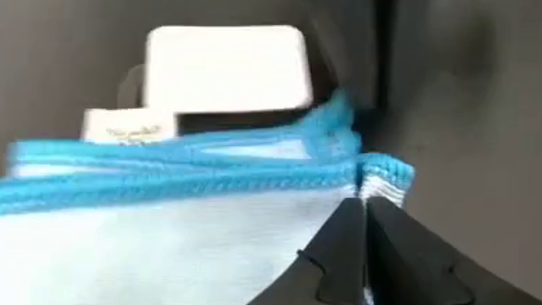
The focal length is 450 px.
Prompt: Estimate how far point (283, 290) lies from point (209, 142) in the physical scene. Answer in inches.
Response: 3.2in.

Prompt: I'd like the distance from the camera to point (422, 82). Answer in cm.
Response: 15.4cm.

